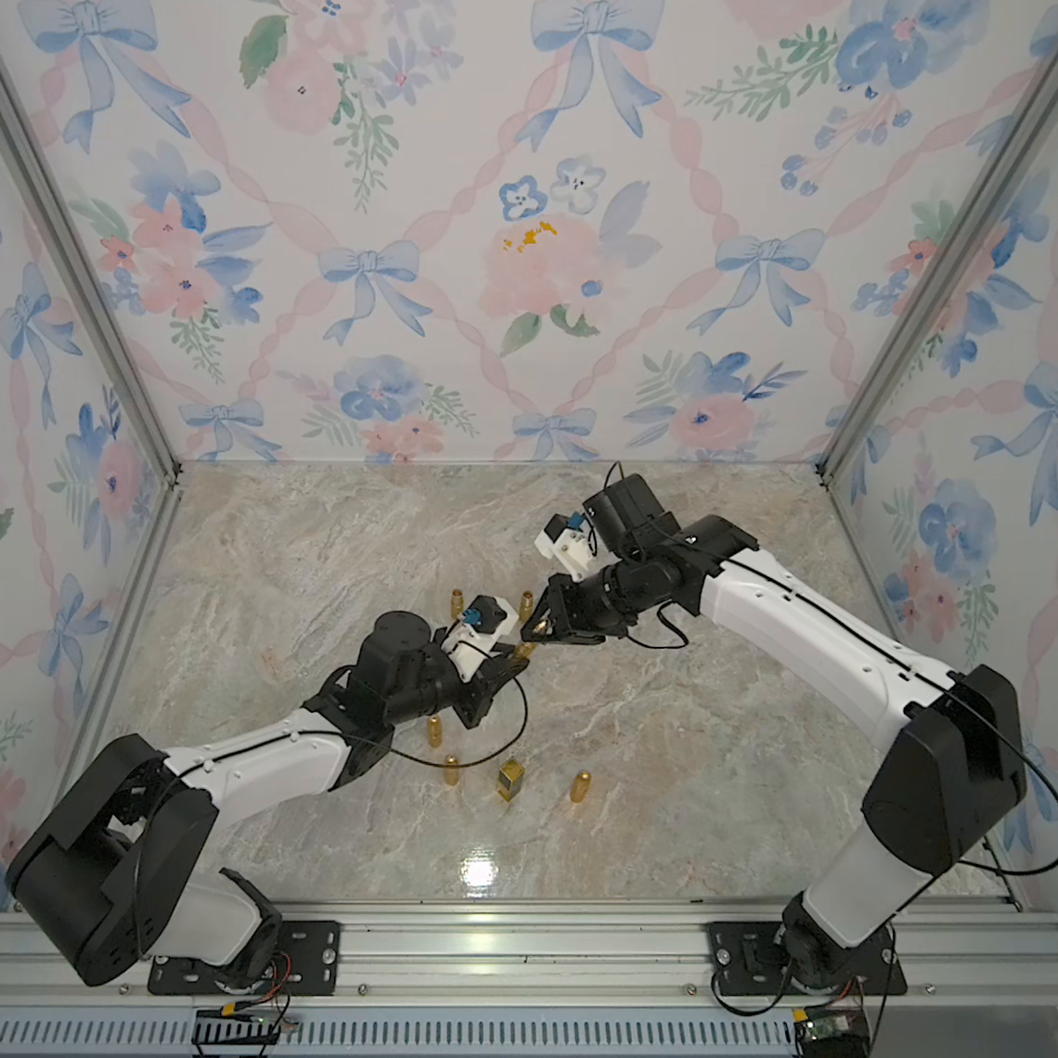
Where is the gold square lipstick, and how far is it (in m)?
(510, 776), 0.825 m
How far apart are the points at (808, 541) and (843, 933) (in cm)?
65.3
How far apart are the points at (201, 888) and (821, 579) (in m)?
0.960
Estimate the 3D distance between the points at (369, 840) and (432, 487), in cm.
58.7
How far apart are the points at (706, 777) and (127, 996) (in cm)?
71.1
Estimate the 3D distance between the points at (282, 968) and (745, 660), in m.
0.711
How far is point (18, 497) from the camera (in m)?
0.862
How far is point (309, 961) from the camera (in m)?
0.752
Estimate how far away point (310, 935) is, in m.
0.769
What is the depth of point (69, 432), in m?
0.980
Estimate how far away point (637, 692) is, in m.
0.965
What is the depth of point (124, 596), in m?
1.123
